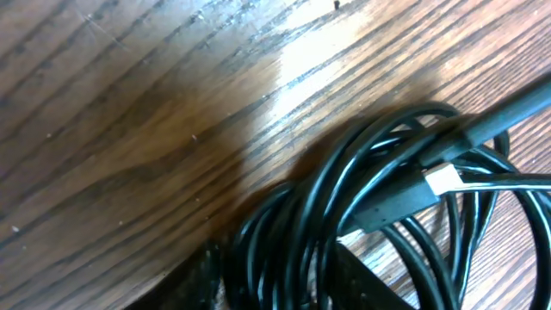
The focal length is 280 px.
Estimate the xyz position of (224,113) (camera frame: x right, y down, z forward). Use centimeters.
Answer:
(-1.6, -1.3, 8.3)

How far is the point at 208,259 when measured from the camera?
80mm

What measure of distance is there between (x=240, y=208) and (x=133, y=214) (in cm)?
3.3

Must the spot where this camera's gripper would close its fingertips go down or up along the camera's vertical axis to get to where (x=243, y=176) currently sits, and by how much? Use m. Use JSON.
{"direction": "up", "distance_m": 0.027}

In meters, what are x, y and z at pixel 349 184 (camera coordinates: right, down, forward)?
(0.023, 0.009, 0.088)

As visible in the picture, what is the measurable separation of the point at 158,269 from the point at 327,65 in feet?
0.285

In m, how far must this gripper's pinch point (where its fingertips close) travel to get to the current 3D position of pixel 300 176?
0.028

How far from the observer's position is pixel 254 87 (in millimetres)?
83

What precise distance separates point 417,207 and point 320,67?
51 millimetres

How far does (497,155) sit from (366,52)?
5.7 cm

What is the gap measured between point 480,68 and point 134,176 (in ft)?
0.415

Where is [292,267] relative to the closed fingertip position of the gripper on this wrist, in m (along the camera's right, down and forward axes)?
(0.006, 0.002, -0.007)

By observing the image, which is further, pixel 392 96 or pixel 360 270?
pixel 392 96

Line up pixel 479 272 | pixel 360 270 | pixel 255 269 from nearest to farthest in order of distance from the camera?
1. pixel 360 270
2. pixel 255 269
3. pixel 479 272

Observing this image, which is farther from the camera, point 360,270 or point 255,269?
point 255,269

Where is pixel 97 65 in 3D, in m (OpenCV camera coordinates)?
(-0.046, -0.023, 0.071)

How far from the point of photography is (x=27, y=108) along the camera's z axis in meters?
0.070

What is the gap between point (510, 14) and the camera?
0.100 m

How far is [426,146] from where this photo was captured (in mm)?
83

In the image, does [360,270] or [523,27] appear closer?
[360,270]

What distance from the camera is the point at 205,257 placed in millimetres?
79

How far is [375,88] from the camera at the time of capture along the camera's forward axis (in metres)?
0.094

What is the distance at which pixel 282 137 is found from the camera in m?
0.091

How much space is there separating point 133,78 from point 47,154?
31mm

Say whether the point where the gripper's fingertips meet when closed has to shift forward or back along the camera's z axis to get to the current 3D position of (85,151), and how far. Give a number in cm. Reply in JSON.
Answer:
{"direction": "back", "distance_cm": 1.9}

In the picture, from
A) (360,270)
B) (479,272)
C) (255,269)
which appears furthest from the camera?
(479,272)

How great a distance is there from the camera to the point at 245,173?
0.091m
